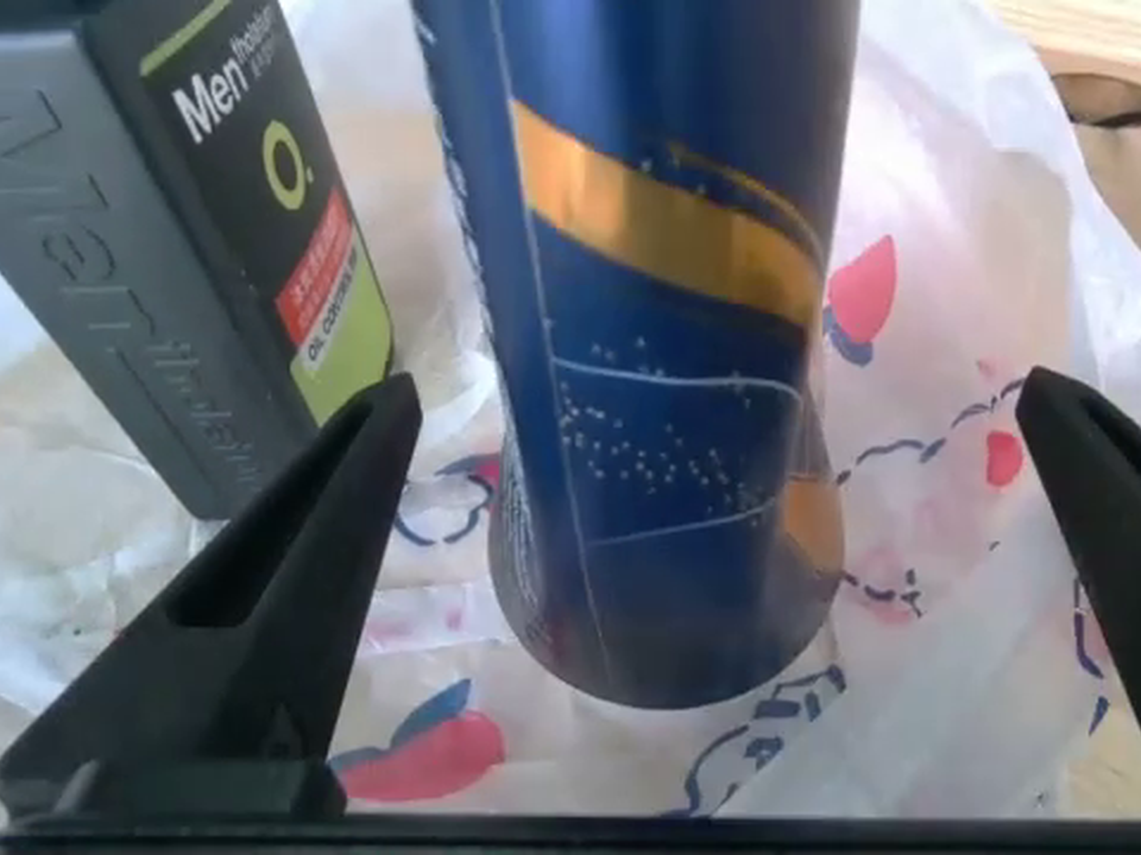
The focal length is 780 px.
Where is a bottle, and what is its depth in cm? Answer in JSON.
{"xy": [172, 262], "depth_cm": 12.0}
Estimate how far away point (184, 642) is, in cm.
7.1
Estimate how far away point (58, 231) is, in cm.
11.4
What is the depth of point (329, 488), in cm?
9.2
